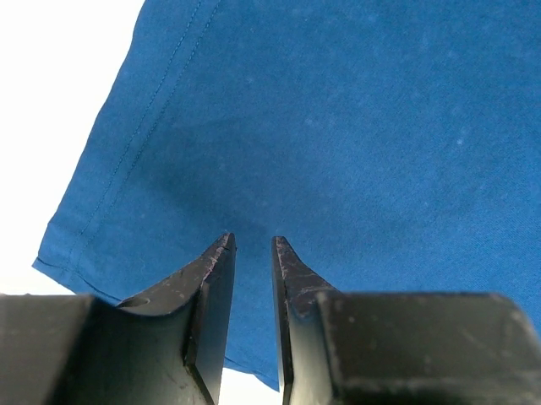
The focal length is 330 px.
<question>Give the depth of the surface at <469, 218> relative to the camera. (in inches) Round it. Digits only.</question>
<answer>6</answer>
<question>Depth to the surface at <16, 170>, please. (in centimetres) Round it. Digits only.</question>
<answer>18</answer>
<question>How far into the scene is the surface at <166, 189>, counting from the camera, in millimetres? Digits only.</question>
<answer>169</answer>
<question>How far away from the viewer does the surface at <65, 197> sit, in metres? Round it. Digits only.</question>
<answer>0.18</answer>
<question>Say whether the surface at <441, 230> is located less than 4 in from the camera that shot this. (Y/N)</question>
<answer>N.</answer>
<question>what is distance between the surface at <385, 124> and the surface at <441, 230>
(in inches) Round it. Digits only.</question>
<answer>2</answer>
